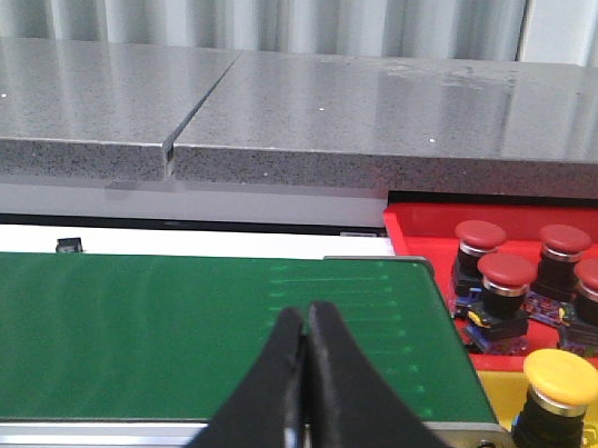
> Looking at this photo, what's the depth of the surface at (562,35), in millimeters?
About 1036 millimeters.
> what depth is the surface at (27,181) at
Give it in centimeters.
About 55.1 centimeters.
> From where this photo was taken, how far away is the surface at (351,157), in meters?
About 0.524 meters.
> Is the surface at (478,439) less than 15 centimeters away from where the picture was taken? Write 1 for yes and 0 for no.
0
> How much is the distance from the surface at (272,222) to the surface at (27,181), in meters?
About 0.248 meters.
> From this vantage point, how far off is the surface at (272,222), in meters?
About 0.574 meters.
